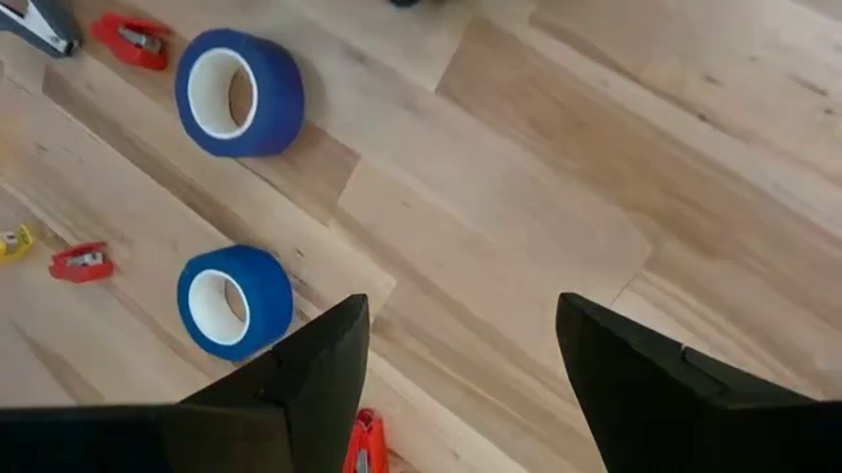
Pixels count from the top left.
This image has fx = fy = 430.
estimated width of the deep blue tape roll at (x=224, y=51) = 6.4 cm
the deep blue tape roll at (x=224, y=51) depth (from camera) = 19.9 cm
